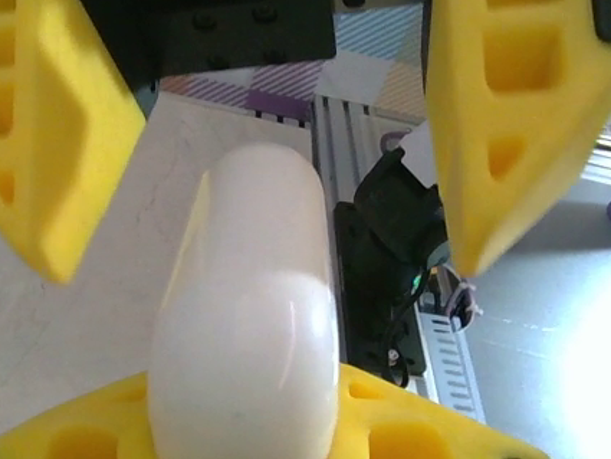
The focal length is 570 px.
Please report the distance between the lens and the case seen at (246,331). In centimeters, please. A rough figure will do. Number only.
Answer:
6
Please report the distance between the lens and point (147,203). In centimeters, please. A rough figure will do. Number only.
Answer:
56
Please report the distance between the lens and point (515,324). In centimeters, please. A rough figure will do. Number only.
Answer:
60
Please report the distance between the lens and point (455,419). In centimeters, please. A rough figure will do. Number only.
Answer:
7
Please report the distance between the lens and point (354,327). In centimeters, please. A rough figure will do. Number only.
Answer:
52
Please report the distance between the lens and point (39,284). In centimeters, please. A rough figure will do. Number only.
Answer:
46
